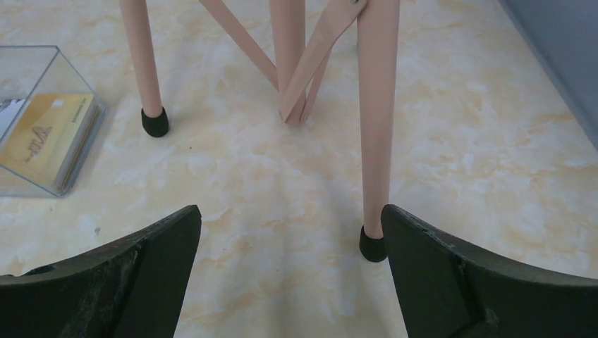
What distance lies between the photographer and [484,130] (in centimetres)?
24.5

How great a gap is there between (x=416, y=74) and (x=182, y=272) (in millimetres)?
255

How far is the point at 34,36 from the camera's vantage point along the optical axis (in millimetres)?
325

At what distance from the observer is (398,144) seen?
0.24 m

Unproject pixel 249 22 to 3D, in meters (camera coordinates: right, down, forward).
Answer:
(-0.054, -0.159, 0.325)

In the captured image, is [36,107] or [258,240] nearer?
[258,240]

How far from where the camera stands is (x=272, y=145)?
245 millimetres

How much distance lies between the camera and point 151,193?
22.8cm

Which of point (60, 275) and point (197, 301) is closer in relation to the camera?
point (60, 275)

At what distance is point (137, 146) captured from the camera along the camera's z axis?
24.9 cm

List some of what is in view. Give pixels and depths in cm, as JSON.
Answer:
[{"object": "pink stand", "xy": [374, 105], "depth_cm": 11.5}, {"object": "yellow card", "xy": [49, 137], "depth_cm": 23.5}]

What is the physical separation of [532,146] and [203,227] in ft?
0.85

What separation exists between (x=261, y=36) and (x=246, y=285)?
0.796 ft

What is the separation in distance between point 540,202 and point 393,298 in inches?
5.09

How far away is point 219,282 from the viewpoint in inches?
7.68

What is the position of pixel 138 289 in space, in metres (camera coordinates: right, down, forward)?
(-0.048, 0.035, 0.090)

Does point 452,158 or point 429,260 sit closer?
point 429,260

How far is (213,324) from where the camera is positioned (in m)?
0.18
